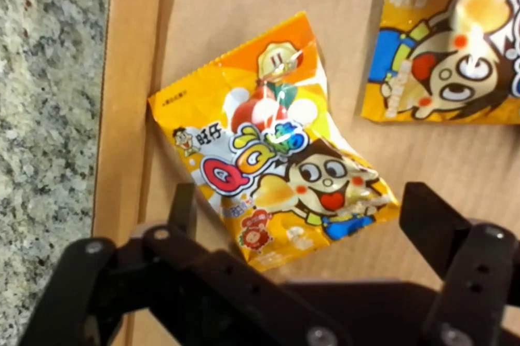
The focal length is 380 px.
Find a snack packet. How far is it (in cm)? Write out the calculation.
Pixel: (269, 149)
Endpoints: (223, 55), (319, 248)
Span in the image = √((319 − 223)² + (248 − 55)²) = 216 px
Real span ≈ 11.5 cm
Distance = focal length × real span / span in the image = 380 × 11.5 / 216 = 20.2 cm
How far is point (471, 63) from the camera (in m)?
0.162
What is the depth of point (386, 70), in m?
0.178
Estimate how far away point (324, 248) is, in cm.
21.0
